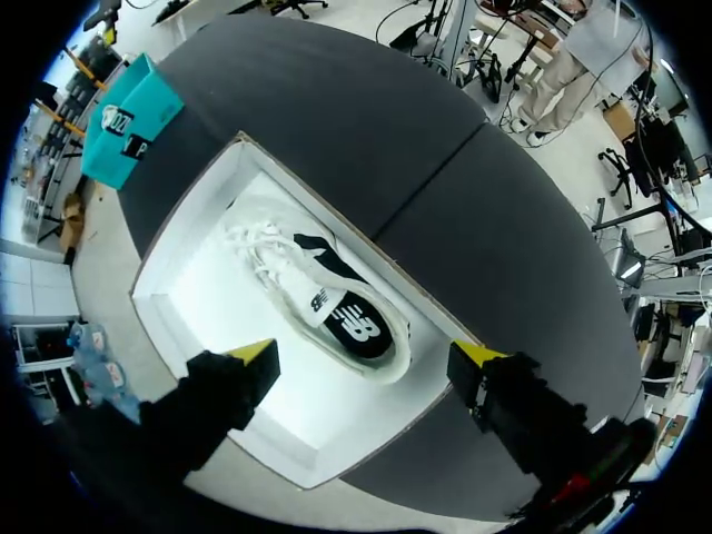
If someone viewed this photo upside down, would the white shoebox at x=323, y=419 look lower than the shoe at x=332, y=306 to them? No
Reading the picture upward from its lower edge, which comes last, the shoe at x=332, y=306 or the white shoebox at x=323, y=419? The shoe
